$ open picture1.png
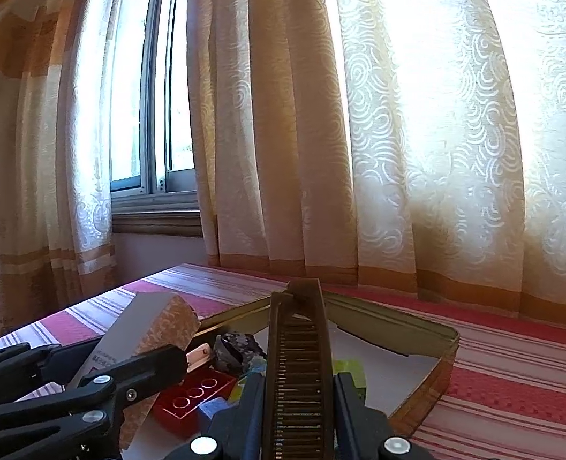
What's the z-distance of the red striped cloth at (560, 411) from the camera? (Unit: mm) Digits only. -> 180
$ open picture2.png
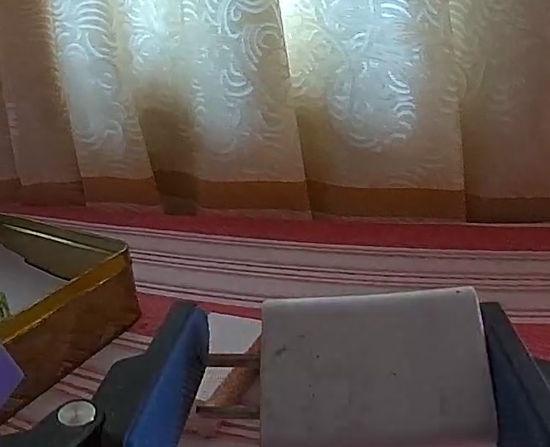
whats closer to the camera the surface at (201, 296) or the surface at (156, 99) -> surface at (201, 296)
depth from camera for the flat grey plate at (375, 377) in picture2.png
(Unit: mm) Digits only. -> 98
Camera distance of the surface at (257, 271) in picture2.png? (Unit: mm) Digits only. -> 419
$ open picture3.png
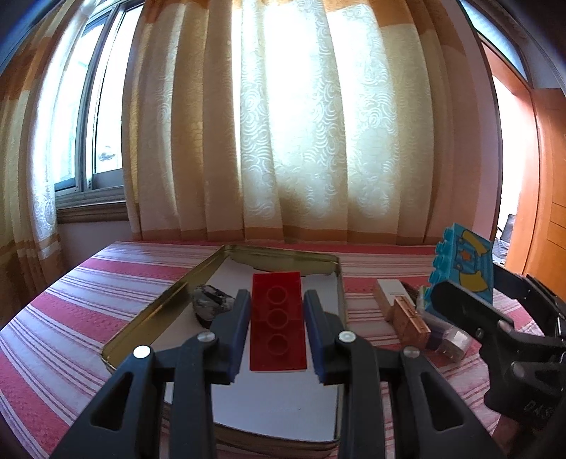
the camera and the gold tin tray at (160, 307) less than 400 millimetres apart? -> Yes.
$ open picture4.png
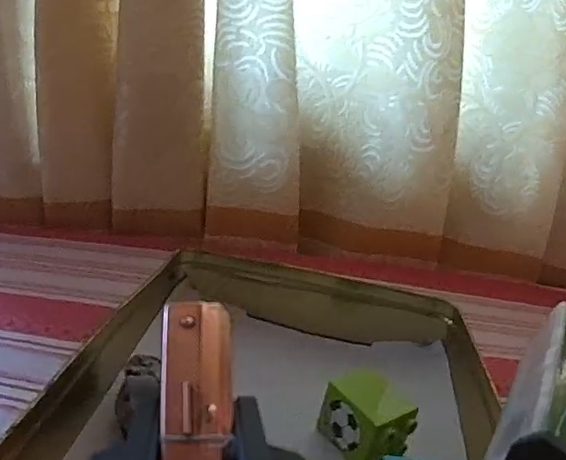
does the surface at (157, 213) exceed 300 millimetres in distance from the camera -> Yes.
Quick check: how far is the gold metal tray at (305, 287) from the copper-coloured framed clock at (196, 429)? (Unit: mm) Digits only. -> 230
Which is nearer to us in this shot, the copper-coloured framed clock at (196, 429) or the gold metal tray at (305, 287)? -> copper-coloured framed clock
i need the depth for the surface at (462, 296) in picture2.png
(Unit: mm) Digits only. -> 104
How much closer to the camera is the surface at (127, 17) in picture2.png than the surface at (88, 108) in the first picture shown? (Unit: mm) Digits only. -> 282
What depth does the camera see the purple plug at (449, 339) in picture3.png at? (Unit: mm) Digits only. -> 173
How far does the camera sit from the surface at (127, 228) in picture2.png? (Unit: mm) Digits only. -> 516
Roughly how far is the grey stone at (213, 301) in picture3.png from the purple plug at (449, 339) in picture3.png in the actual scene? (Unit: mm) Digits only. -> 284
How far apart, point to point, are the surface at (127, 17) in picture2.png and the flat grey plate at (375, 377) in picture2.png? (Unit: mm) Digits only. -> 513
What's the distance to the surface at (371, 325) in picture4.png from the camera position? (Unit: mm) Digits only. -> 323
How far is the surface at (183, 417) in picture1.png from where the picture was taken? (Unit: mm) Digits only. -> 189
